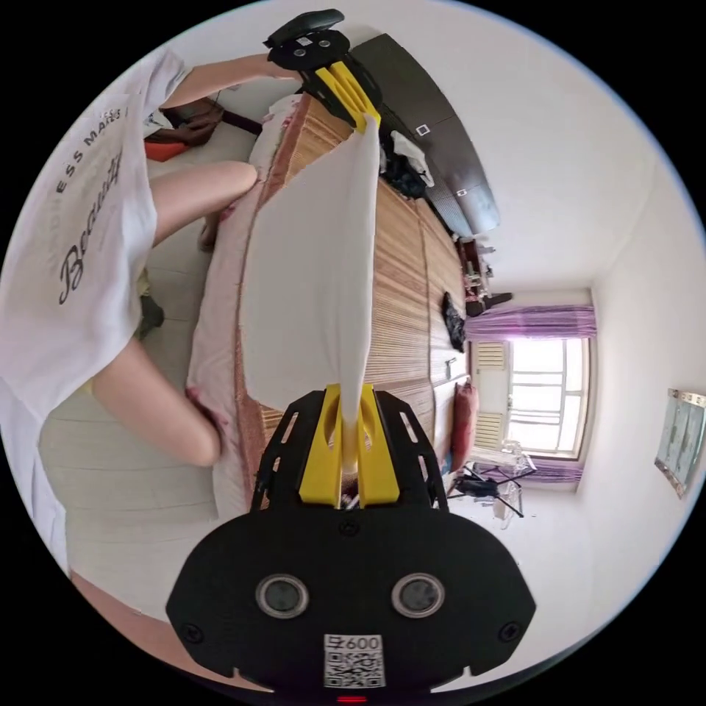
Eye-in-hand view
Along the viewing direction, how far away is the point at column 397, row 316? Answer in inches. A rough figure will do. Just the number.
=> 35
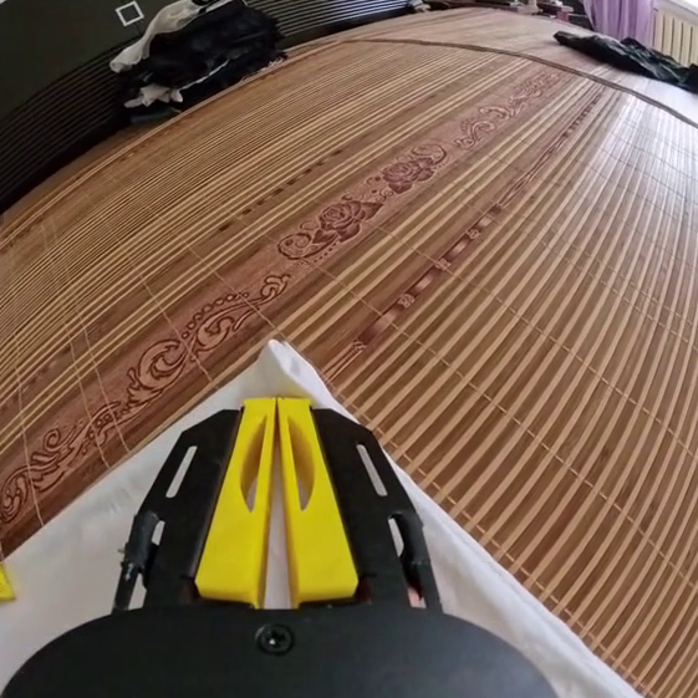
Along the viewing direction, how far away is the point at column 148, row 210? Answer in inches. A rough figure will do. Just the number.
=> 16
